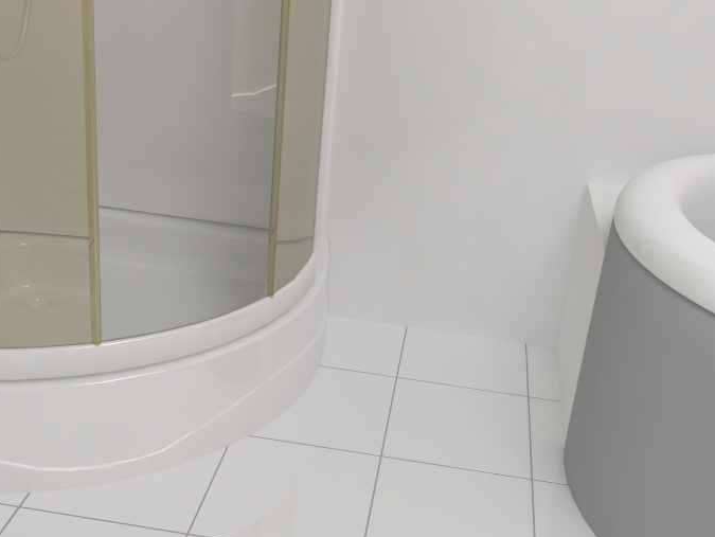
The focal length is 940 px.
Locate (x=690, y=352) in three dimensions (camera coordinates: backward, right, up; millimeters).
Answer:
(-1601, 570, -143)

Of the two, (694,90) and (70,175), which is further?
(694,90)

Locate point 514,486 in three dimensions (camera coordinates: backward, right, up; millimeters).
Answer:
(-2027, 337, -468)

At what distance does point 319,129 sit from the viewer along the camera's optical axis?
213 cm

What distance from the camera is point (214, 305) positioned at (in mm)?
2414

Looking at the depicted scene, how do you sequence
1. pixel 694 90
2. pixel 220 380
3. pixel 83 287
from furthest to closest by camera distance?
pixel 694 90 > pixel 220 380 > pixel 83 287

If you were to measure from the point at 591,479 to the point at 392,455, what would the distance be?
44 cm

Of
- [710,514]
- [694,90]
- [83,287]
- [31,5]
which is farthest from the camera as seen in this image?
[694,90]

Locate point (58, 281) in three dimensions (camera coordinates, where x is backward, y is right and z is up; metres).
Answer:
(-1.74, -0.55, -0.02)

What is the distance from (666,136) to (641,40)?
25 cm

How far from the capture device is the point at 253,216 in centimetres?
254

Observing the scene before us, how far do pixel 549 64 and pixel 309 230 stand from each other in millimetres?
713

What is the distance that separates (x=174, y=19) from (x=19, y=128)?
84 centimetres

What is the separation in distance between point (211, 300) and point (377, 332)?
1.53 ft

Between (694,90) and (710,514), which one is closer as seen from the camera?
(710,514)

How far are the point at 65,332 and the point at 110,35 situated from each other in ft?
3.05

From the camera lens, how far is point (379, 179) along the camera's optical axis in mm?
2457

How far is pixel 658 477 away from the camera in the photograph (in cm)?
171

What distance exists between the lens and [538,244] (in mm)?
2469

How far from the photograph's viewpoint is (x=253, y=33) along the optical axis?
233 centimetres

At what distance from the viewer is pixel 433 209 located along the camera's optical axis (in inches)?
97.3

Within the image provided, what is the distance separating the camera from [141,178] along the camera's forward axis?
2.54 m

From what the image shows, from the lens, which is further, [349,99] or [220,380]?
[349,99]
